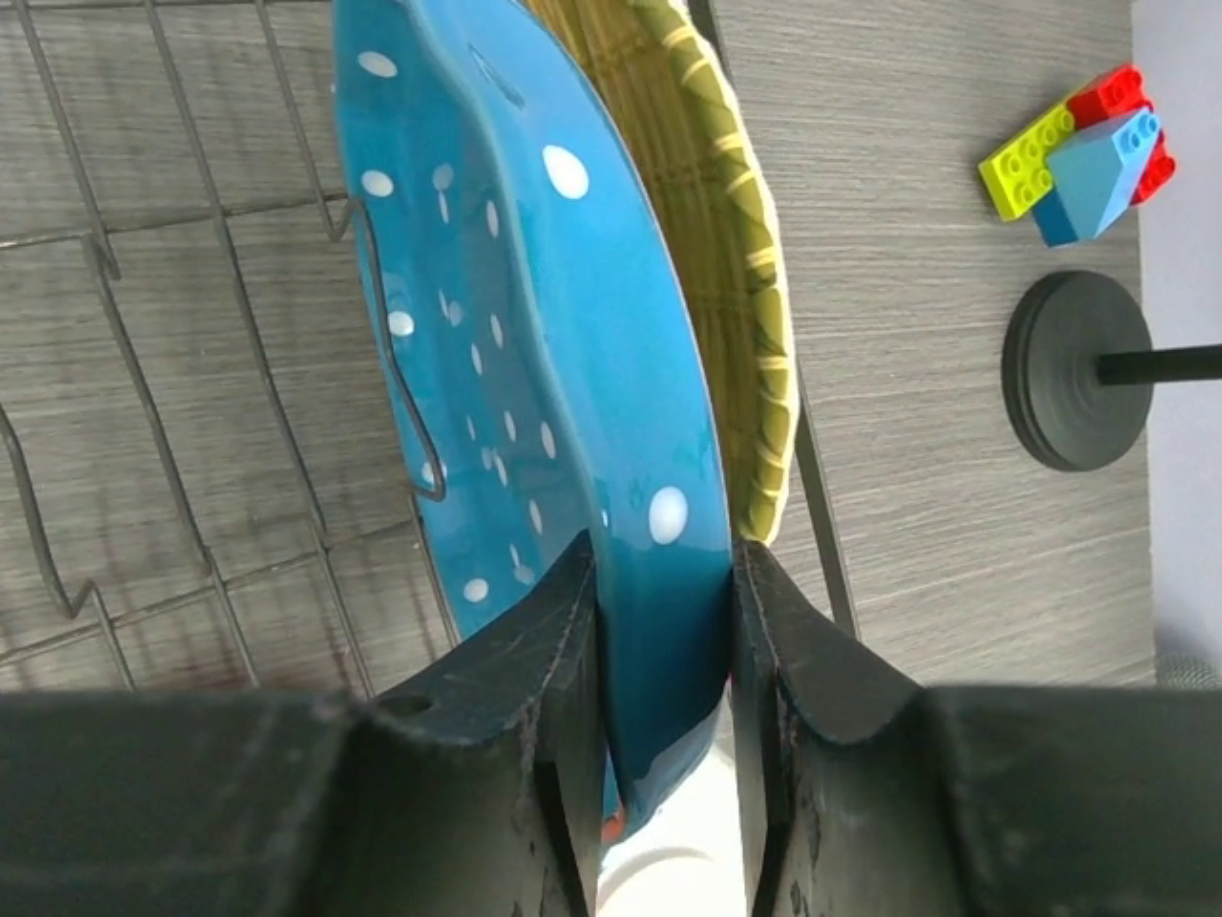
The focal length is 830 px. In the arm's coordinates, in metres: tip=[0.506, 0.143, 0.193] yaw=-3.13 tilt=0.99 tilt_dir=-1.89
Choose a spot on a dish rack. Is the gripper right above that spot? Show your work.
Dish rack: pixel (146, 495)
Spot straight below the gripper: (473, 517)
Gap right in the image ≈ -0.103 m
Gap up in the image ≈ 0.008 m
Image right, in the arm's axes = (cos(yaw), sin(yaw)) = (cos(-3.13), sin(-3.13)) = (-1.000, -0.012)
Image up, in the arm's axes = (-sin(yaw), cos(yaw)) = (0.012, -1.000)
Move = gap right × image right + gap up × image up = -0.103 × (-1.000, -0.012) + 0.008 × (0.012, -1.000) = (0.103, -0.007) m
Target = tip + move = (0.506, 0.143) + (0.103, -0.007) = (0.609, 0.136) m
Length of the move = √(0.103² + (-0.007)²) = 0.103 m
Lined up (within 0.02 m)? 0.103 ≥ 0.02, so no
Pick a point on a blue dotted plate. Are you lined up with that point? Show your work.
Blue dotted plate: pixel (533, 319)
Spot straight below the gripper: (473, 517)
Gap right in the image ≈ -0.034 m, ignoring height (the point only appears right of the landing spot because of the viewpoint)
Gap up in the image ≈ 0.034 m
Image right, in the arm's axes = (cos(yaw), sin(yaw)) = (cos(-3.13), sin(-3.13)) = (-1.000, -0.012)
Image up, in the arm's axes = (-sin(yaw), cos(yaw)) = (0.012, -1.000)
Move = gap right × image right + gap up × image up = -0.034 × (-1.000, -0.012) + 0.034 × (0.012, -1.000) = (0.034, -0.034) m
Target = tip + move = (0.506, 0.143) + (0.034, -0.034) = (0.540, 0.109) m
Length of the move = √(0.034² + (-0.034)²) = 0.048 m
Lined up (within 0.02 m)? 0.048 ≥ 0.02, so no
